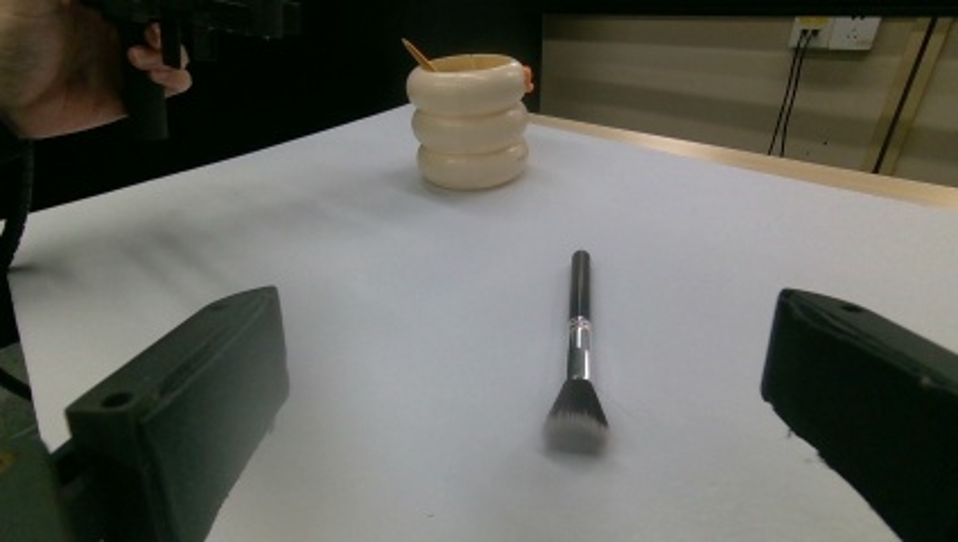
Q: 0.072 meters of clearance, enough for the cup at (471, 118)?
(1) Yes (2) No
A: (2)
Q: How far into the scene is the makeup brush at (577, 425), counting from the camera?
(1) 0.333 meters (2) 0.994 meters (3) 0.576 meters (4) 0.193 meters
A: (4)
Q: Could you work out the distance between the cup at (471, 118) and the makeup brush at (577, 425)?
(1) 0.275 meters (2) 0.077 meters (3) 0.146 meters (4) 0.041 meters
A: (1)
